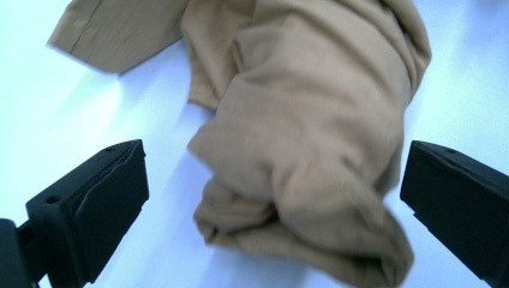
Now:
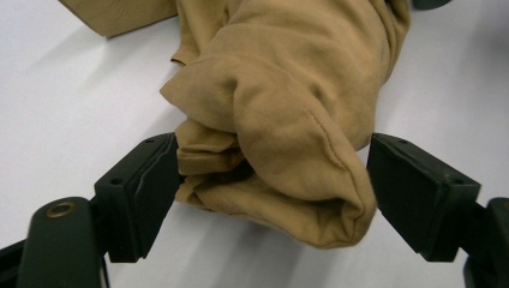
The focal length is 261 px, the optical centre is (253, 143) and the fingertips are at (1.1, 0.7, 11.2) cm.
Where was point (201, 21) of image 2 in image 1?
[211, 54]
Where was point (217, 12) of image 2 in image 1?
[226, 40]
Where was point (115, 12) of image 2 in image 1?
[123, 52]
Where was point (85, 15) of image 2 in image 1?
[97, 62]
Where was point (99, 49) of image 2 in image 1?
[112, 87]
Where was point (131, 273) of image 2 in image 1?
out of view
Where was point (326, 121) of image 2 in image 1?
[360, 190]
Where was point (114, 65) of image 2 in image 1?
[131, 103]
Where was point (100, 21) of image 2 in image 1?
[111, 63]
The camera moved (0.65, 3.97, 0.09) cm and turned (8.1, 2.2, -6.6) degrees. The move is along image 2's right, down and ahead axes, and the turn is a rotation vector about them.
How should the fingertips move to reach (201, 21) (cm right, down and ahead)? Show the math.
Same point in image 1: (211, 54)
Lens distortion: small
With the camera's turn undone = (211, 54) rotated by (-8.1, -2.2, 6.6) degrees = (211, 88)
Parallax in y = 88 - 21 = 67 px
Pixels from centre = 88 - 143 = -55 px
Depth = (focal length × move down - pixels from centre × move ahead) / parallax = (261 × 3.97 - (-55) × 0.09) / 67 = (1036.17 - (-4.95)) / 67 = 1041.12 / 67 = 15.5 cm
Right of the camera = (x - centre x) × depth / focal length = (201 - 253) × 15.5 / 261 = -3.1 cm
Down from the camera = (y - centre y) × depth / focal length = (21 - 143) × 15.5 / 261 = -7.2 cm
From the fingertips = (right, down, depth) - fingertips = (-3.1, -7.2, 15.5) - (1.1, 0.7, 11.2) = (-4.2, -7.9, 4.3) cm
Between the fingers? no
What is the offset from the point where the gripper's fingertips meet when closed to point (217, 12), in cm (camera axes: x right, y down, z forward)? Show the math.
Same point in image 1: (226, 40)
Lens distortion: small
With the camera's turn undone = (226, 40) rotated by (-8.1, -2.2, 6.6) degrees = (227, 77)
Parallax in y = 77 - 12 = 65 px
Pixels from centre = 77 - 143 = -66 px
Depth = (focal length × move down - pixels from centre × move ahead) / parallax = (261 × 3.97 - (-66) × 0.09) / 65 = (1036.17 - (-5.94)) / 65 = 1042.11 / 65 = 16.0 cm
Right of the camera = (x - centre x) × depth / focal length = (217 - 253) × 16.0 / 261 = -2.2 cm
Down from the camera = (y - centre y) × depth / focal length = (12 - 143) × 16.0 / 261 = -8.0 cm
From the fingertips = (right, down, depth) - fingertips = (-2.2, -8.0, 16.0) - (1.1, 0.7, 11.2) = (-3.3, -8.7, 4.8) cm
Between the fingers? no
